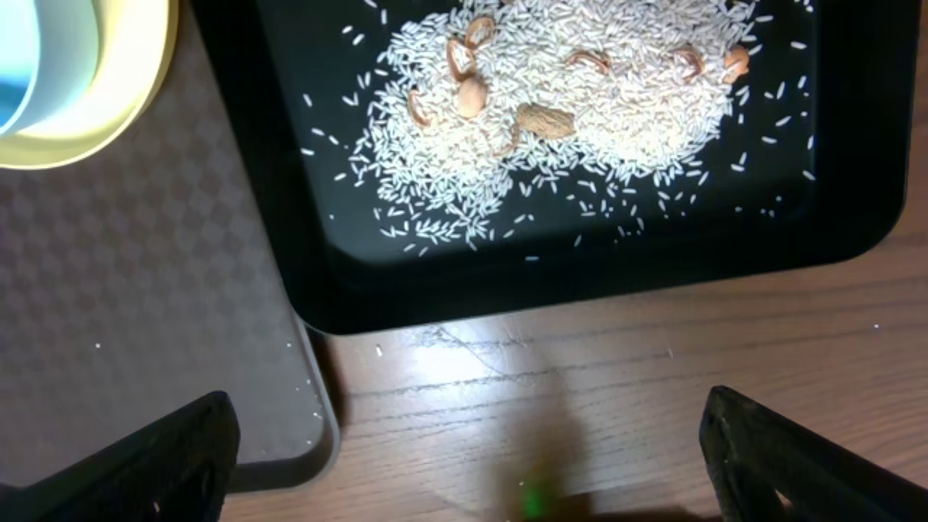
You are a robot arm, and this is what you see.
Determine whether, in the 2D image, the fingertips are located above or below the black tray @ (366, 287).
Below

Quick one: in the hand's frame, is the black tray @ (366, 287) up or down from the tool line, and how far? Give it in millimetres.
Down 53 millimetres

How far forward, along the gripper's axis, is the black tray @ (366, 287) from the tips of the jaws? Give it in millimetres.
161 millimetres

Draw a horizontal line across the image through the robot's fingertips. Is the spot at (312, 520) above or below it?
Below

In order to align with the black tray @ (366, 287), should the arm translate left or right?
Left

